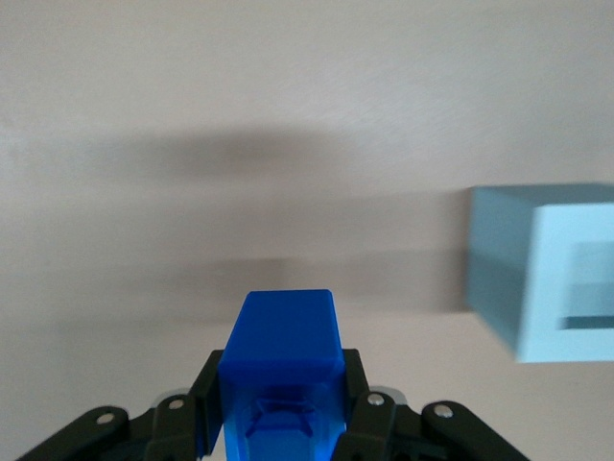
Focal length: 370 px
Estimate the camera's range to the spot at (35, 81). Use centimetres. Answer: 24.8 cm
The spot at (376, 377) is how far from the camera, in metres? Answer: 0.304 m
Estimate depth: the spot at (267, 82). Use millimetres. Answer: 249 mm
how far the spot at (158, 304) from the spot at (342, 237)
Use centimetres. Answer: 15.2 cm
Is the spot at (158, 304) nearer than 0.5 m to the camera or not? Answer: yep
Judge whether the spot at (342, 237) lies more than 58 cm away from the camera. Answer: nope
